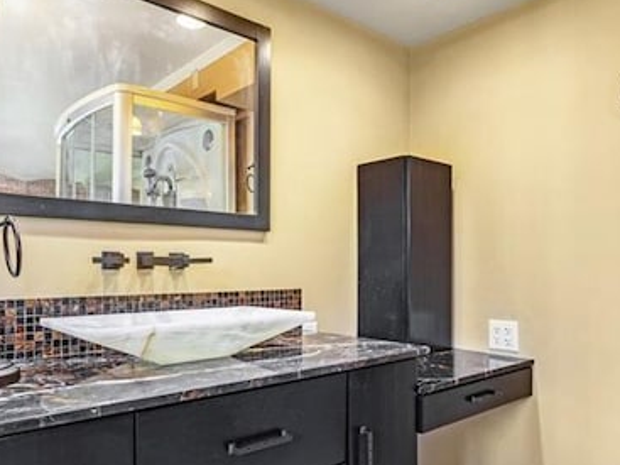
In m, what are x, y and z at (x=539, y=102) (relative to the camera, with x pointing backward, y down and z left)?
(-2.08, -0.51, -0.91)

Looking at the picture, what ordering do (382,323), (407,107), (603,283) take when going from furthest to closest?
(407,107) → (382,323) → (603,283)

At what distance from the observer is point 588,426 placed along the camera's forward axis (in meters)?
1.86

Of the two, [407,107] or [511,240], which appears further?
[407,107]

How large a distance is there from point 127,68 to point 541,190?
158cm

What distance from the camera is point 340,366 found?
51.3 inches

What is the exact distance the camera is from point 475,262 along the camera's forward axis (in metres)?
2.25

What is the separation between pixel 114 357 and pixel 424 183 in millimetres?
1420

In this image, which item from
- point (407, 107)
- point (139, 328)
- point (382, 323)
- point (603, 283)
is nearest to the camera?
point (139, 328)

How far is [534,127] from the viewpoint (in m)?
2.09

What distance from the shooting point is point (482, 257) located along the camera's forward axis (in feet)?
7.30

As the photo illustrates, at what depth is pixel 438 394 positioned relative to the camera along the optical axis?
162cm

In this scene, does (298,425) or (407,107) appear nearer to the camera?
(298,425)

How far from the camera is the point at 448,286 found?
2285mm

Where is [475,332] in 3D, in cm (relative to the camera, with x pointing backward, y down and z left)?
(-223, 44, -73)

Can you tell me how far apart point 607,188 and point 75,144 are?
1.79 metres

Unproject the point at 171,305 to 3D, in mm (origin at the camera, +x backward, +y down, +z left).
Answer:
(-1645, 239, 451)

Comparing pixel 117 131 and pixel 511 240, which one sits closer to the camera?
pixel 117 131

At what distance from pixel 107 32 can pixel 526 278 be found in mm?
1749

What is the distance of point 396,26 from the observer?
234 centimetres

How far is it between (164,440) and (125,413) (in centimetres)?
10

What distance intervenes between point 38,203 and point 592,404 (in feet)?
6.48

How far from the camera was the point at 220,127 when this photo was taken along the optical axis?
183 cm
